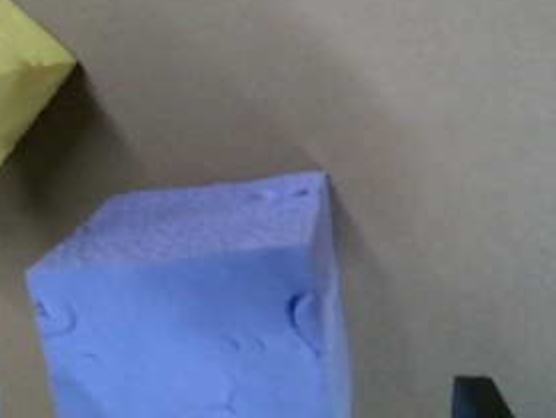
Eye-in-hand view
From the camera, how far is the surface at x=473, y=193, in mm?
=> About 206mm.
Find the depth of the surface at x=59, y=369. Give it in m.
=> 0.168m.
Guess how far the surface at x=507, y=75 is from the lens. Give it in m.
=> The surface at x=507, y=75 sits about 0.197m away.
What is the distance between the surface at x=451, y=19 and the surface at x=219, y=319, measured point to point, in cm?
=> About 9.6cm.
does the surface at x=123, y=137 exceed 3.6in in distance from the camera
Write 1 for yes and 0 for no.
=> 1
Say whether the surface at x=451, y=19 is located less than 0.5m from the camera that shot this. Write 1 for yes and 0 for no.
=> 1
